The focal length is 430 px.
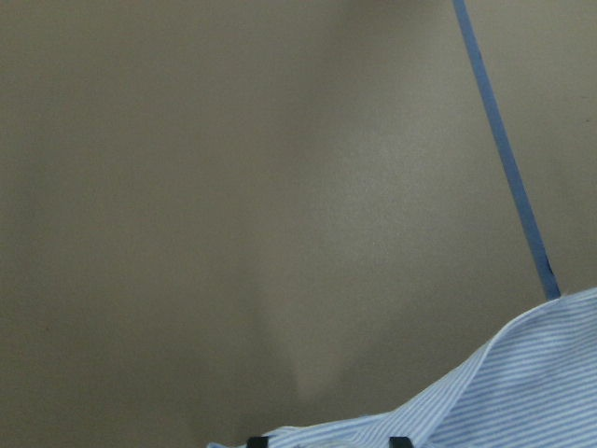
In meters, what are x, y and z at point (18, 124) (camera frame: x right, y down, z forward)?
(-0.150, -0.055, 0.231)

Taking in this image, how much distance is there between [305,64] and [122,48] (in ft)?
0.368

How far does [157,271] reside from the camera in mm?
214

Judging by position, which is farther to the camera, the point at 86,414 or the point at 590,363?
the point at 590,363

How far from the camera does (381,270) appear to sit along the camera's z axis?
233 millimetres

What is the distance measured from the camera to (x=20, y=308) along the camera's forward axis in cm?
19.8

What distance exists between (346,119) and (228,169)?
81 millimetres

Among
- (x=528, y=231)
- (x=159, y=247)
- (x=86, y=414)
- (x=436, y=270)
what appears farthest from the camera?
(x=528, y=231)

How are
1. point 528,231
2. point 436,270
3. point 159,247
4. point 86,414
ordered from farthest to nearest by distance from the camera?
1. point 528,231
2. point 436,270
3. point 159,247
4. point 86,414

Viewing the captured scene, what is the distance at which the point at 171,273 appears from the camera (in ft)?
0.705

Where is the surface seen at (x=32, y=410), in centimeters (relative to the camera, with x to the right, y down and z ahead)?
(-11.3, 7.8, 18.3)

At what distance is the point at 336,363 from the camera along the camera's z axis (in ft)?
0.693

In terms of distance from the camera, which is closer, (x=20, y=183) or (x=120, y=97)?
(x=20, y=183)

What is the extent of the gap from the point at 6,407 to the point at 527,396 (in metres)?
0.238

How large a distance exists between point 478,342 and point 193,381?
14.6 centimetres

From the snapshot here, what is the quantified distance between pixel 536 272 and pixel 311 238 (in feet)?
0.437

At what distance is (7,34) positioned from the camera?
0.251 metres

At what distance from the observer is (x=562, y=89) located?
0.313m

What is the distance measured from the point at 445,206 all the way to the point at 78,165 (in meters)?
0.205

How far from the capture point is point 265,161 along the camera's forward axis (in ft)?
0.814

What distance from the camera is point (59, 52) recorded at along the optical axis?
0.828 feet

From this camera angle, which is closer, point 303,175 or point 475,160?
point 303,175

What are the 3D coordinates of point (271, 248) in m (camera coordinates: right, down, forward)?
(-0.014, 0.012, 0.228)
